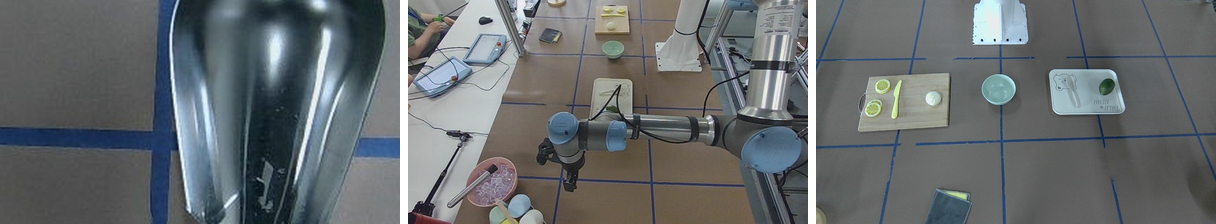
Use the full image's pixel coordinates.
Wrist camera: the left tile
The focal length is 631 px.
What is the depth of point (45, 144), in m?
0.344
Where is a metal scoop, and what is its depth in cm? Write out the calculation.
Pixel: (277, 82)
Opposite edges: (169, 56), (381, 56)
Apparent size = 381 − 169 = 212 px
Actual size ≈ 9.6 cm
Distance = focal length × actual size / apparent size = 631 × 9.6 / 212 = 28.6 cm
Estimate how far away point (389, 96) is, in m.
0.323
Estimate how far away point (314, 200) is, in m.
0.306
